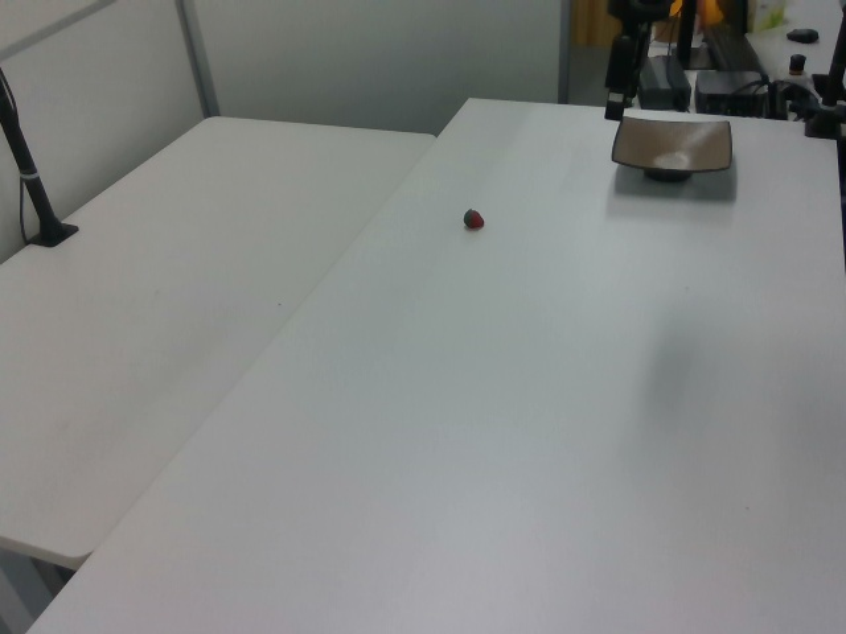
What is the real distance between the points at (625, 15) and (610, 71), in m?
0.067
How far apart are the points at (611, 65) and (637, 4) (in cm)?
7.2
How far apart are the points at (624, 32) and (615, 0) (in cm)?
3.8
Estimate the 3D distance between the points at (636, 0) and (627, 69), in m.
0.077
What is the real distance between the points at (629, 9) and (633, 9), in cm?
0.5
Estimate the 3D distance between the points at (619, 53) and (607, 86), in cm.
3.9
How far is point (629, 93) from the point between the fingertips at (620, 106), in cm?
4.3
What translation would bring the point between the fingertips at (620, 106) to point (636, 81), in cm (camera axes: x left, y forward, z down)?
-2.5, 1.8, -3.8
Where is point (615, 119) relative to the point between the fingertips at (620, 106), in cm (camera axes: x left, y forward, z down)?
1.6, -3.9, 2.6
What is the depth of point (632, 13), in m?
0.934
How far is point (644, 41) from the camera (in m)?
0.963
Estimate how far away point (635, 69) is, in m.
0.962
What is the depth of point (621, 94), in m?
0.968
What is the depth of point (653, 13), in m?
0.933
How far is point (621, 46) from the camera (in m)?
0.928
